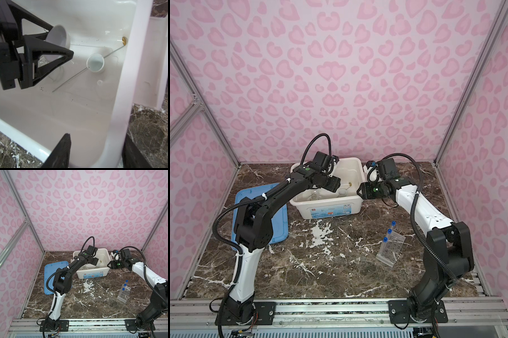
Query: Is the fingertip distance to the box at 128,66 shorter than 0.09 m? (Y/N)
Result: Y
